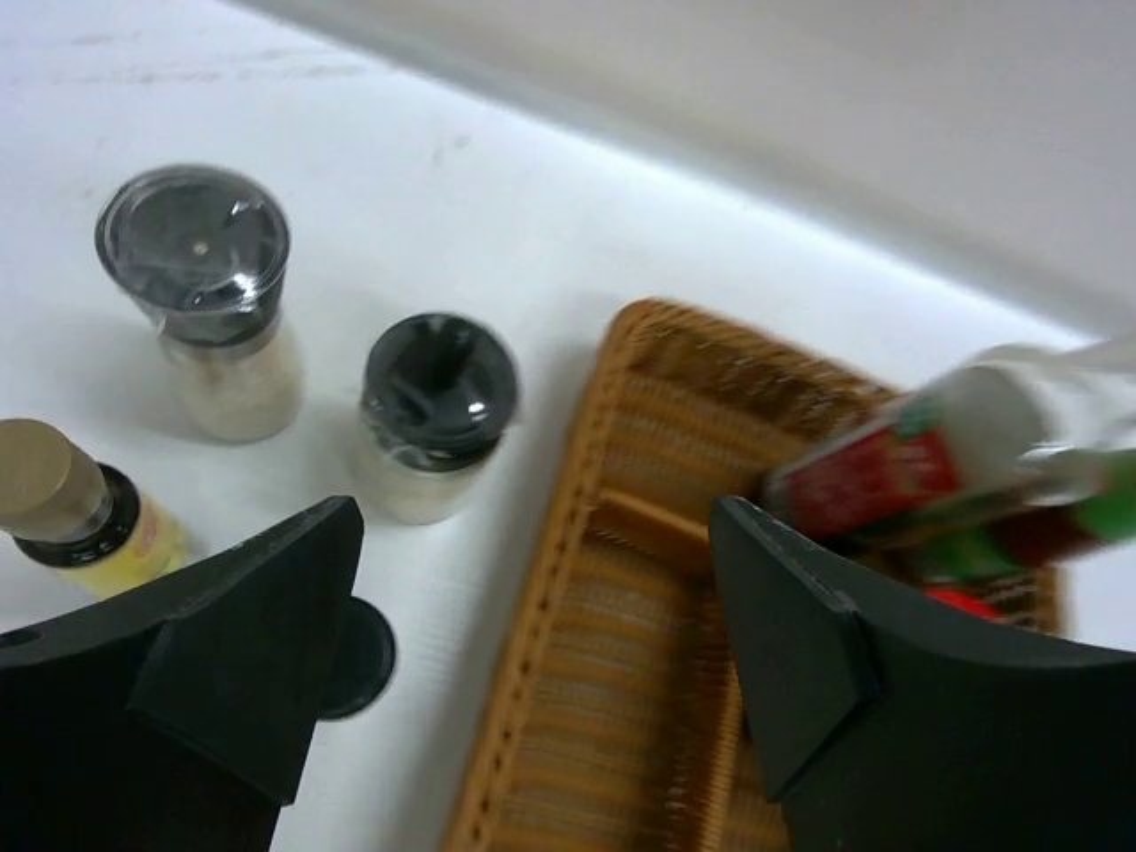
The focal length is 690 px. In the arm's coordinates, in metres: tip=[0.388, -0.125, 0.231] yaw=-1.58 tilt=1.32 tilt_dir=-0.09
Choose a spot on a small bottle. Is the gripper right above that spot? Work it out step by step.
Small bottle: at (73, 513)
Spot straight below the gripper: (409, 646)
Gap right in the image: about -0.112 m
Gap up in the image: about 0.015 m
Image right, in the arm's axes = (cos(yaw), sin(yaw)) = (cos(-1.58), sin(-1.58)) = (-0.009, -1.000)
Image up, in the arm's axes = (-sin(yaw), cos(yaw)) = (1.000, -0.009)
Move = gap right * image right + gap up * image up = -0.112 * (-0.009, -1.000) + 0.015 * (1.000, -0.009) = (0.016, 0.112) m
Target = tip + move = (0.388, -0.125) + (0.016, 0.112) = (0.404, -0.013) m
Distance to move = sqrt(0.016^2 + 0.112^2) = 0.113 m
Lined up (within 0.02 m)? 0.113 >= 0.02, so no
